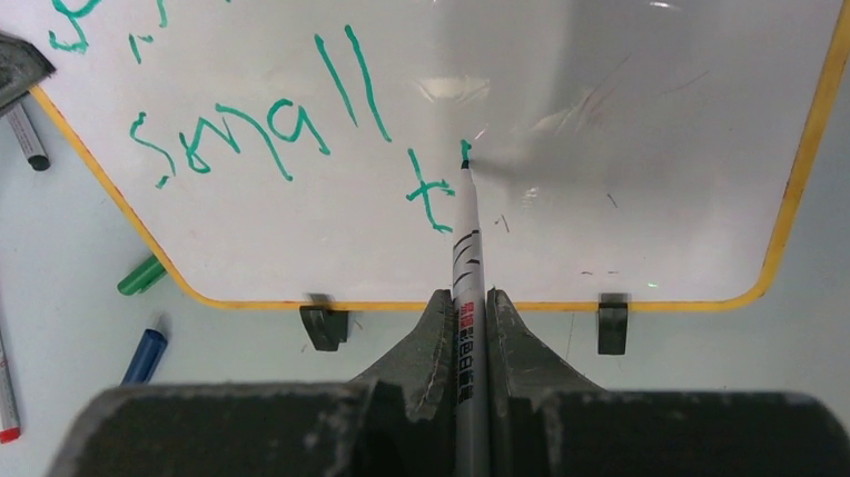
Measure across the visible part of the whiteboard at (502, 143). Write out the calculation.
Physical span ≈ 30.8 cm
Opposite edges: (72, 143), (817, 143)
Apparent span = 817 - 72 = 745 px
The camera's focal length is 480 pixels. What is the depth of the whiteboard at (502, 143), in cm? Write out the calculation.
Depth = focal length · physical span / apparent span = 480 · 30.8 / 745 = 19.8 cm
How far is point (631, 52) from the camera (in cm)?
16.0
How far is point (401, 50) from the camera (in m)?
0.169
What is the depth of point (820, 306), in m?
0.231
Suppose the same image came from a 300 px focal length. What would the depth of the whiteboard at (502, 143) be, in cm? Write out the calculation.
Depth = focal length · physical span / apparent span = 300 · 30.8 / 745 = 12.4 cm
